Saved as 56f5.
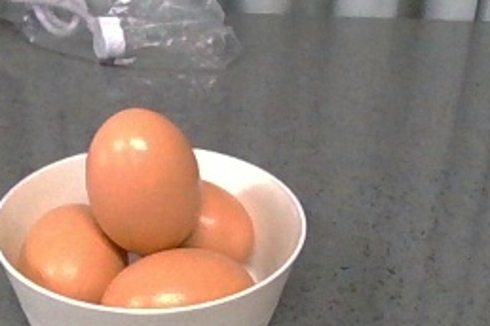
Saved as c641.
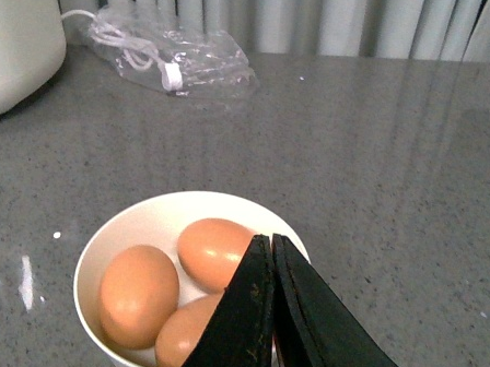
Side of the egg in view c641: left.
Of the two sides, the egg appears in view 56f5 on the left.
